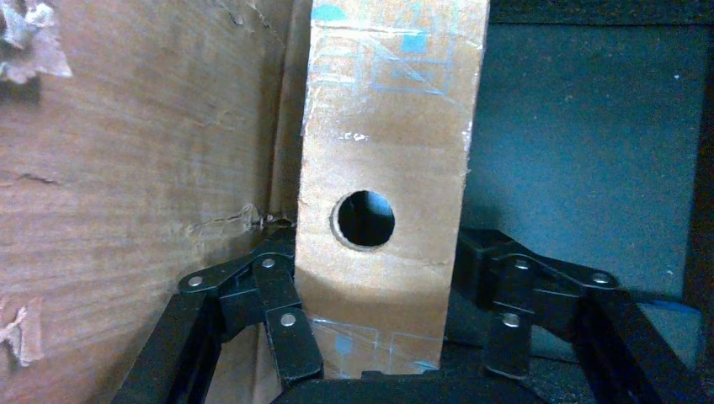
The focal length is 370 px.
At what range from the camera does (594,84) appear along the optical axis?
240 mm

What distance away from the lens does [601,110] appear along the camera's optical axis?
0.239 metres

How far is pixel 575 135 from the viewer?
0.243 metres

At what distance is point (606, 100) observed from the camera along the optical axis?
238 mm

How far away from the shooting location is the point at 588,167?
9.52 inches

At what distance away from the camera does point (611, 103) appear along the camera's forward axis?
0.238m

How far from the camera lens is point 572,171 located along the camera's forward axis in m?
0.244

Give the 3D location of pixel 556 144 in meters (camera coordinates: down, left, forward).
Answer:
(-0.042, -0.133, 0.245)

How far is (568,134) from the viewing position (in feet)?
0.798

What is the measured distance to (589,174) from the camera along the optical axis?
24.2 cm
